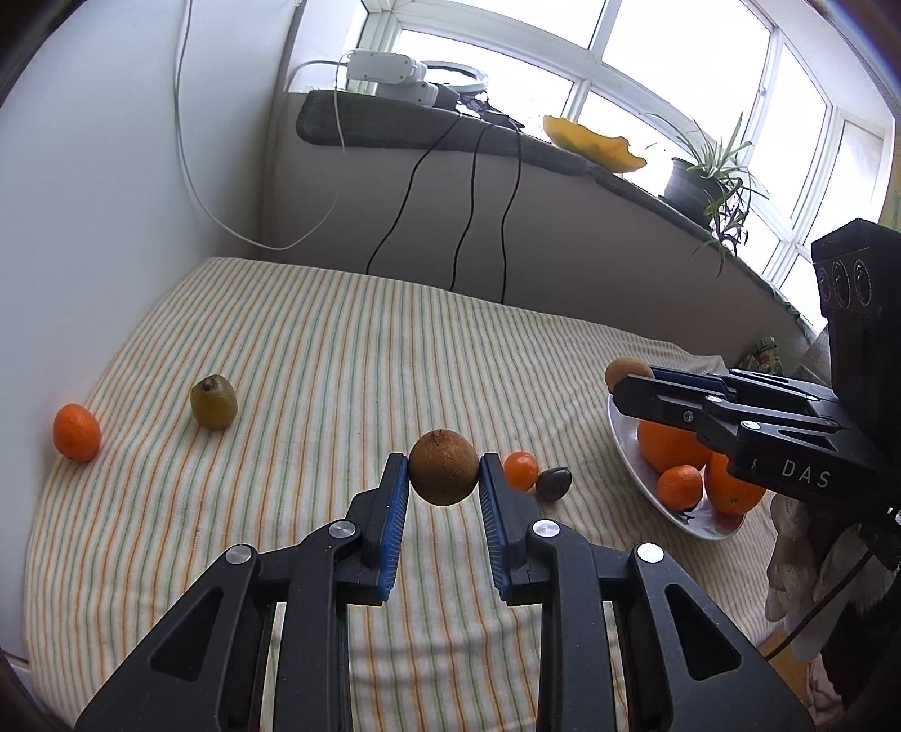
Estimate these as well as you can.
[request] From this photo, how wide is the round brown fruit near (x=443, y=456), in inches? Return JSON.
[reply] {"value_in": 0.9}
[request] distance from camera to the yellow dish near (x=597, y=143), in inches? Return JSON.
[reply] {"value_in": 16.1}
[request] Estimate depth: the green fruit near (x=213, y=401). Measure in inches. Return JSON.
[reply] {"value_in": 6.9}
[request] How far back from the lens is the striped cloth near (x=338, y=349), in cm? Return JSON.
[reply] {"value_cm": 26.6}
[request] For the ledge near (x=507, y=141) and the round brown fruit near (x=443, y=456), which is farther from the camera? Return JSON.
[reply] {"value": "ledge"}
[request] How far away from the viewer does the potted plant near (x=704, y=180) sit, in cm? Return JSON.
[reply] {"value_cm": 42.2}
